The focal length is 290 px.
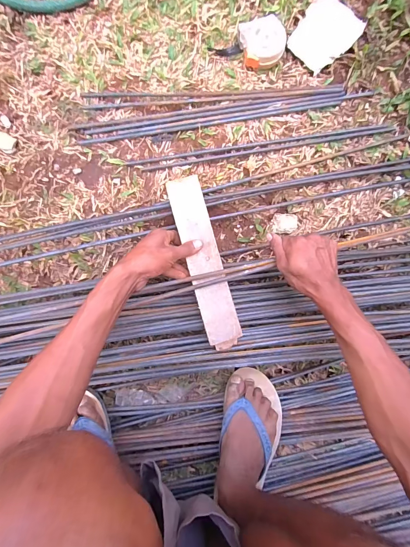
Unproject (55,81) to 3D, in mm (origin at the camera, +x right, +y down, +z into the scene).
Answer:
(-302, -387, 593)

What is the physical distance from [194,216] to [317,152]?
0.29 m

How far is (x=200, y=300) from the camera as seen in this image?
0.47m

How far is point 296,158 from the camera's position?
57.3 cm

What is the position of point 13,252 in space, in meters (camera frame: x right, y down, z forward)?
(-0.360, -0.039, 0.552)

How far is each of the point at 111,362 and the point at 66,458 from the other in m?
0.35

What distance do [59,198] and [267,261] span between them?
416 mm

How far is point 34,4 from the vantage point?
2.044ft

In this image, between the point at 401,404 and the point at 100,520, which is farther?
the point at 401,404

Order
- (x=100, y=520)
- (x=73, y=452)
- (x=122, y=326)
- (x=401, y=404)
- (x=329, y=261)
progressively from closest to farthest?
(x=100, y=520)
(x=73, y=452)
(x=401, y=404)
(x=329, y=261)
(x=122, y=326)

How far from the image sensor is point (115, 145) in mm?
583

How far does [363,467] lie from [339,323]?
34.8 centimetres

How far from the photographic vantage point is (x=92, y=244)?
0.54m

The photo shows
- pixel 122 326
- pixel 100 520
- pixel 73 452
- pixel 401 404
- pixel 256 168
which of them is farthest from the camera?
pixel 256 168

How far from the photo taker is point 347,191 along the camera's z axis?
58.2 cm

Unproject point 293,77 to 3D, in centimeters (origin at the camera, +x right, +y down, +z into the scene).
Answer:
(17.4, -38.5, 57.6)

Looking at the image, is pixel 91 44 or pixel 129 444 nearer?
pixel 129 444

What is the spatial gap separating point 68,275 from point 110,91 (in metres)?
0.38

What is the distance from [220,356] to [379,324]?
293 mm

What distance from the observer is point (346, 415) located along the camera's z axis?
0.53 m

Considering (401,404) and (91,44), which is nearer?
(401,404)

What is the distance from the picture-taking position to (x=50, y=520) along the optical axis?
142mm

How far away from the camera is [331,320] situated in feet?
1.37
